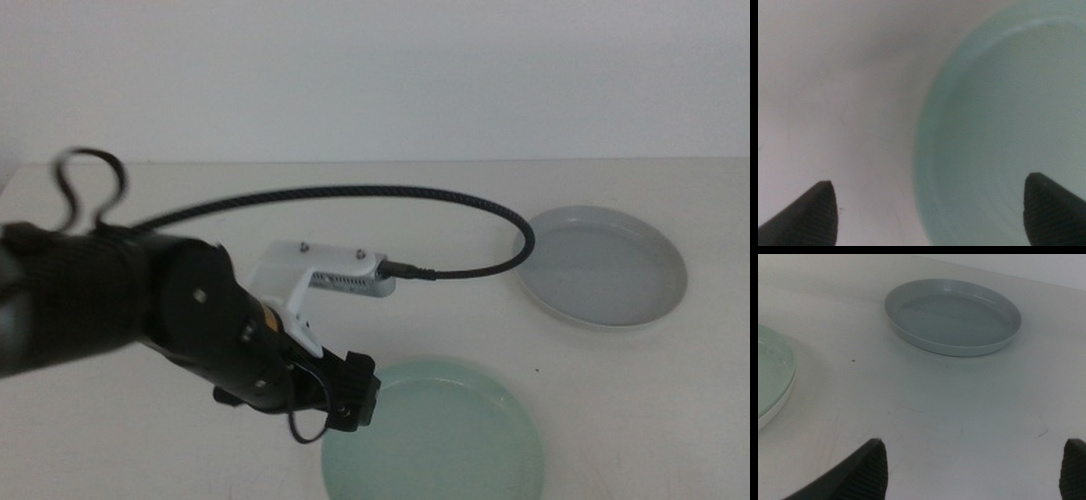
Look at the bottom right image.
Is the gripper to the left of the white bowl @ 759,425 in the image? No
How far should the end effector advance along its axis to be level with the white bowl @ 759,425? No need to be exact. ~12 cm
